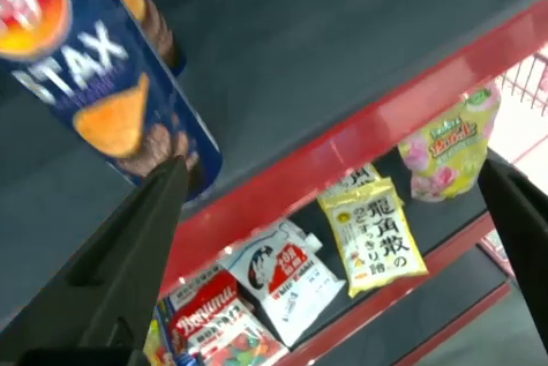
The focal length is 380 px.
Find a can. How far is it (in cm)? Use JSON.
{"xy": [50, 21], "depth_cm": 16.4}
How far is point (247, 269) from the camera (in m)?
0.647
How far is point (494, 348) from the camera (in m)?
1.002
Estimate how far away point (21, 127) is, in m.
0.397
